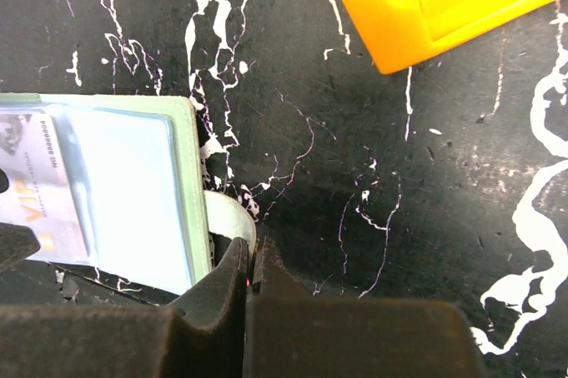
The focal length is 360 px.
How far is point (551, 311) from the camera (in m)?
0.142
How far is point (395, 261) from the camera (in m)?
0.157
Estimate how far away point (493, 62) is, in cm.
11.9
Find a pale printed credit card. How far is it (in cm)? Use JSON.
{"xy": [11, 135], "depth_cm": 18.6}
